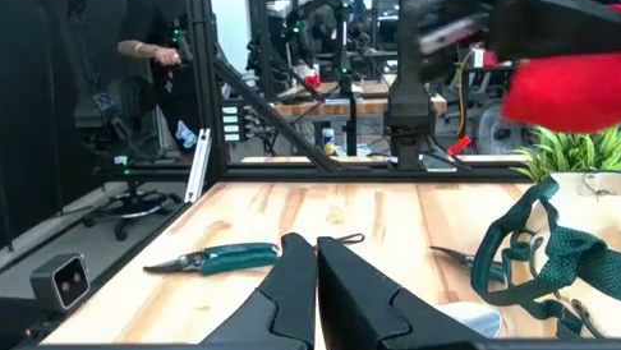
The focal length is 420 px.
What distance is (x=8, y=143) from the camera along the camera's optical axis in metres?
2.369

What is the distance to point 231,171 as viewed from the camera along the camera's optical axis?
82.8cm

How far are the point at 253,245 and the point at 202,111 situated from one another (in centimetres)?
35.8

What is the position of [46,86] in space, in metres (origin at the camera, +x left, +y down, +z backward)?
(1.733, -0.585, -2.641)

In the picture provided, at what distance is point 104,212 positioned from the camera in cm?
289.7

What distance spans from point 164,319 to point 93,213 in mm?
2846

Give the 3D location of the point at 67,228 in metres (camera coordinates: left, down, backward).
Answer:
(1.657, 0.360, -2.718)

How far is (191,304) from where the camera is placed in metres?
0.423

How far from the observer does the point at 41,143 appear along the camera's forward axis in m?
2.633

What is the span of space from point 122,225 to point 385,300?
292.7 centimetres

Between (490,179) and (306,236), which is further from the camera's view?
(490,179)

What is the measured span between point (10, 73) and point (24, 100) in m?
0.180

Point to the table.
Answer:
(323, 107)

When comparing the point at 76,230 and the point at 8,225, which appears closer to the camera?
the point at 8,225

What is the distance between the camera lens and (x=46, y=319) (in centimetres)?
39.2

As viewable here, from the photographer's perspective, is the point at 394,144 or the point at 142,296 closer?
the point at 142,296

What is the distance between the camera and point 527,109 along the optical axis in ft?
0.895

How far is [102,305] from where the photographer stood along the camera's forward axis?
42.2 cm
